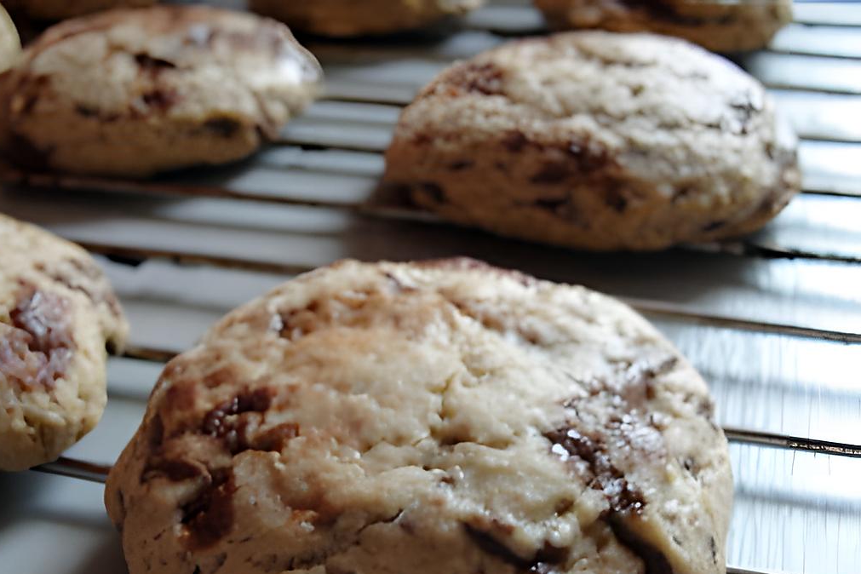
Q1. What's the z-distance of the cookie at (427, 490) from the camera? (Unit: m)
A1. It's roughly 0.168 m from the lens.

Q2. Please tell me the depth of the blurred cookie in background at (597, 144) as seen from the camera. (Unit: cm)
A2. It's about 23.2 cm away.

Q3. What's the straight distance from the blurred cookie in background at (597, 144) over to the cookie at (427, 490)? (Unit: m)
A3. About 0.086 m apart.

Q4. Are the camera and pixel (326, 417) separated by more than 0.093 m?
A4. Yep.

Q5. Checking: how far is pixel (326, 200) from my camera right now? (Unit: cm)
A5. It's 26.1 cm away.

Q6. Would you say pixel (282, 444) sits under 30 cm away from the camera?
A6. Yep.

